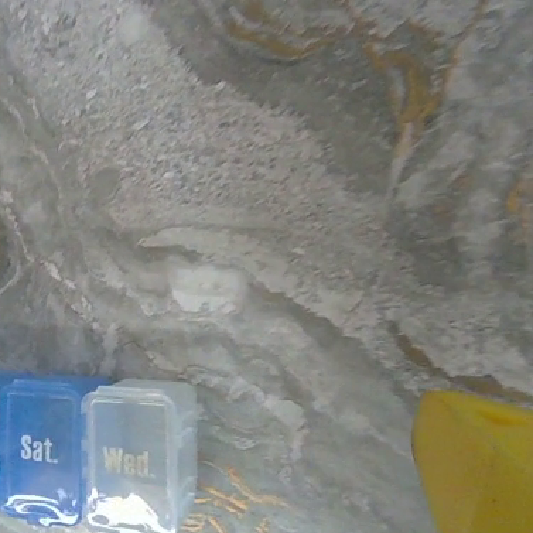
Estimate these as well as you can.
**If this image were displayed normally, would the part of the translucent blue pill box at (34, 416) show up on the right or left half?
Options: left | right**
left

**If the camera rolled a full turn around its lens axis, which side of the image would the translucent blue pill box at (34, 416) be on, left or right?
Options: left | right**
left

